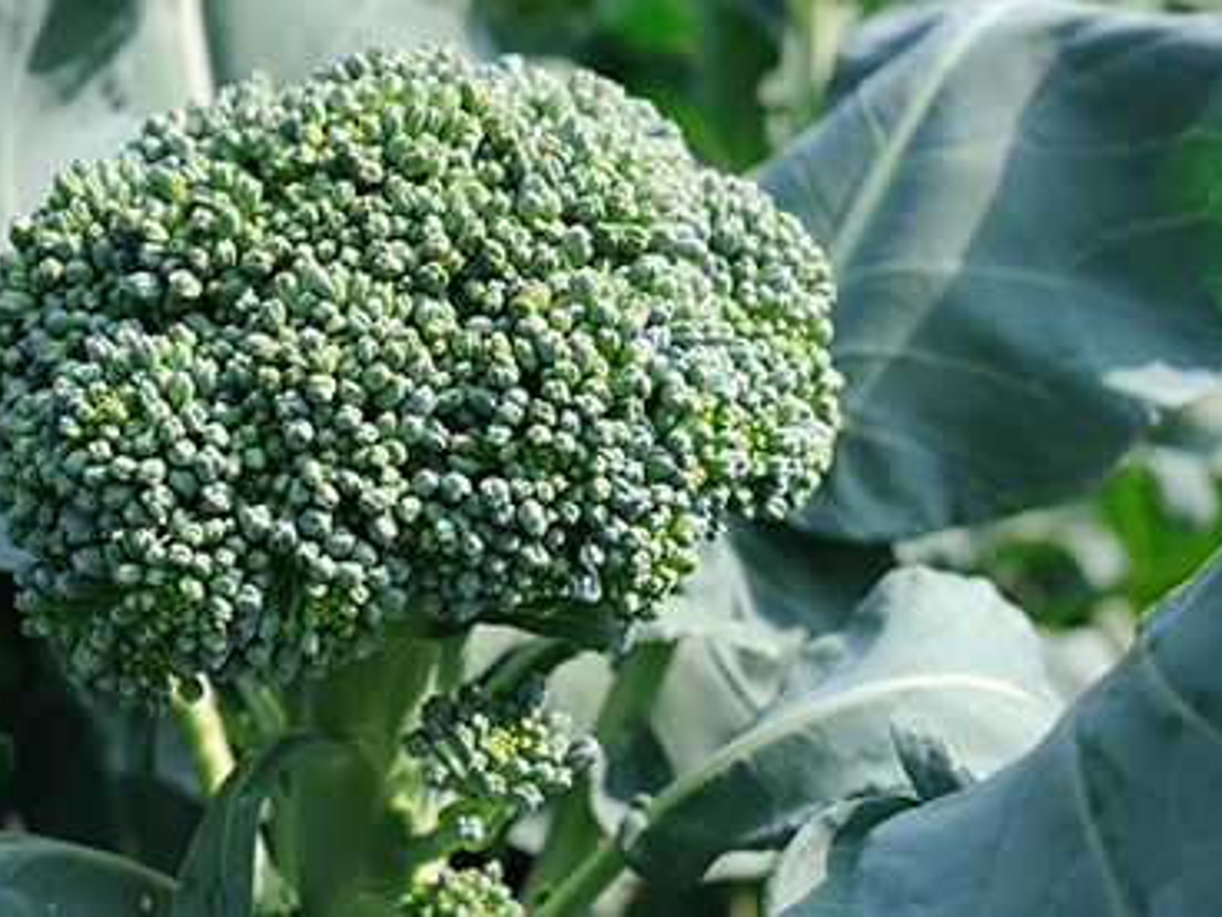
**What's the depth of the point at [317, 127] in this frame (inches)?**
9.9

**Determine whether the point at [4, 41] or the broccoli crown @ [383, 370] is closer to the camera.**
broccoli crown @ [383, 370]

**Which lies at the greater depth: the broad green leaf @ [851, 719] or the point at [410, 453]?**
broad green leaf @ [851, 719]

